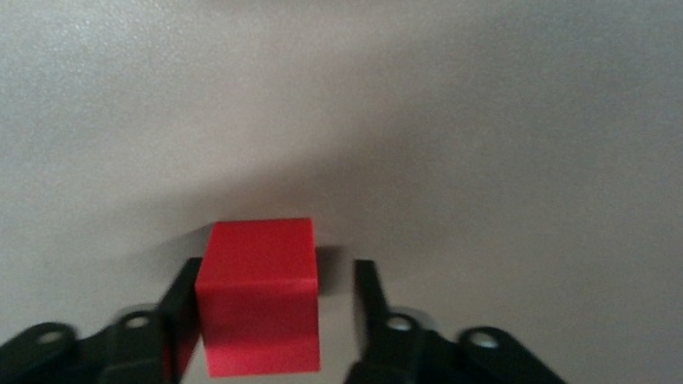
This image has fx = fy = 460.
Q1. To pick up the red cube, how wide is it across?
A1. Around 0.034 m

